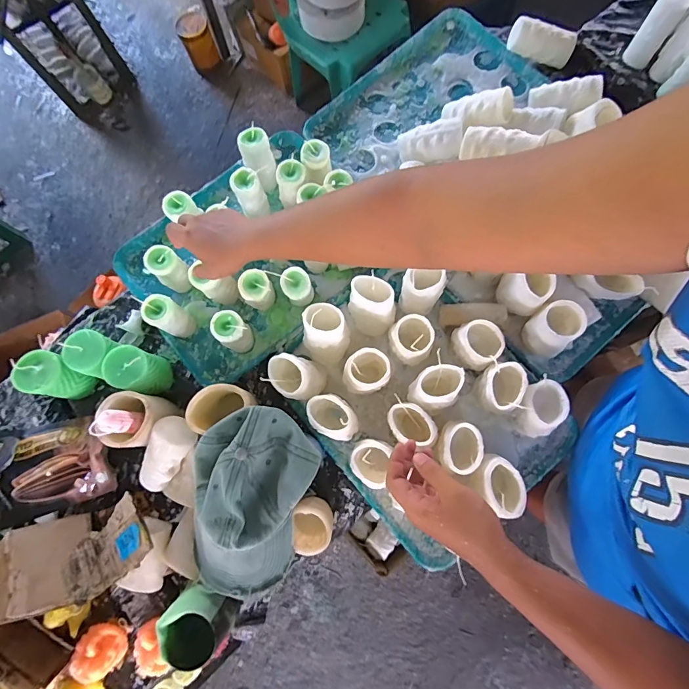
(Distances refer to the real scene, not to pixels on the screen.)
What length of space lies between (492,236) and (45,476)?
0.724 metres

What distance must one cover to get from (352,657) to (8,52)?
8.871ft

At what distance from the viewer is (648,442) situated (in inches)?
14.01

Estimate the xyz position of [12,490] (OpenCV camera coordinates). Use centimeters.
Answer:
(-51.2, 22.5, 60.5)

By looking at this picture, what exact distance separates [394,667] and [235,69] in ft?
7.369

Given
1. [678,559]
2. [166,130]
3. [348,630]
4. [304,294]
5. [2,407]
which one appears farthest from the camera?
[166,130]

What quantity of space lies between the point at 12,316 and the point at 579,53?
1.895 metres

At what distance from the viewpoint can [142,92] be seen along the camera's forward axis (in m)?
1.682

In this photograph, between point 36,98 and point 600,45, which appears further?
point 36,98

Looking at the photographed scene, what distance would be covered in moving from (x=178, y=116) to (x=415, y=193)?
1650 mm

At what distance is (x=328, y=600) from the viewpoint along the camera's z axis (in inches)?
47.89

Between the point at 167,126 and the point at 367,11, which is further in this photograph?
the point at 167,126

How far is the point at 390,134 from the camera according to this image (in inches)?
30.94

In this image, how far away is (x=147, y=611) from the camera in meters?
0.624

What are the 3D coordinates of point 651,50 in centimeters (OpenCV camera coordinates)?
(56.6, -54.1, 72.4)

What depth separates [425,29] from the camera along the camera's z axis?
2.677 feet

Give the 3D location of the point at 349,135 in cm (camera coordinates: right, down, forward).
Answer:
(1.0, -41.8, 78.5)

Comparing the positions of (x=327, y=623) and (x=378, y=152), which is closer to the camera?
(x=378, y=152)

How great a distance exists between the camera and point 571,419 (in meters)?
0.651

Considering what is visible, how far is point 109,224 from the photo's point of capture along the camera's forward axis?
5.032 feet

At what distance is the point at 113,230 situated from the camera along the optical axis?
1.525 metres

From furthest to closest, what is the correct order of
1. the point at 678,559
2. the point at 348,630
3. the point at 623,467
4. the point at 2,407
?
1. the point at 348,630
2. the point at 2,407
3. the point at 623,467
4. the point at 678,559

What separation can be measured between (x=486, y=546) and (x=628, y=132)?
1.148 feet
